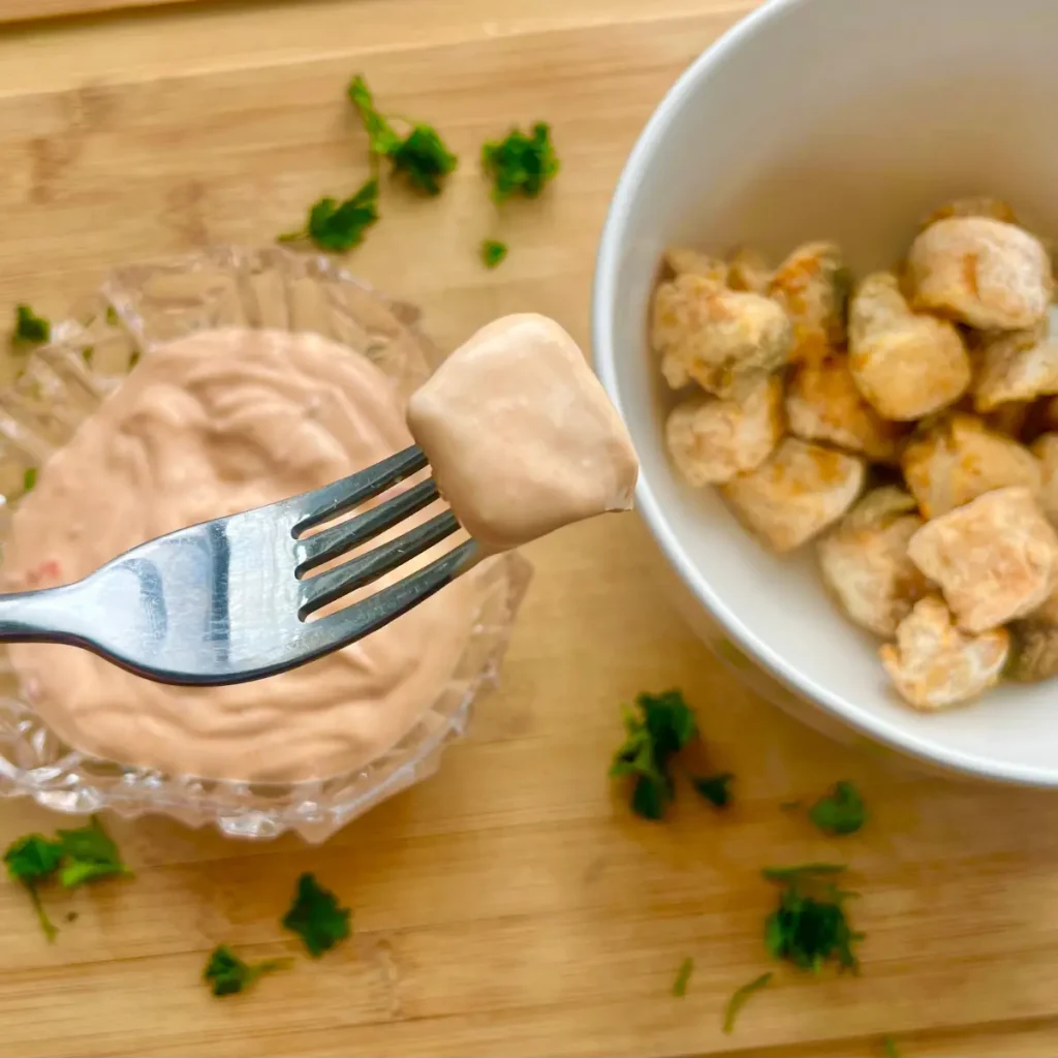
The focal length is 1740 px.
- Need depth of the crispy salmon bite located at (904, 353) from the camera. (Unit: cm)
- 32.5 centimeters.
- For a two-finger grasp, how wide is the crispy salmon bite located at (904, 353) in cm?
- 2.1 centimeters.
- Is the metal fork prong located at (397, 597) or is the green herb flake located at (653, 749) the farther one from the camera?
- The green herb flake.
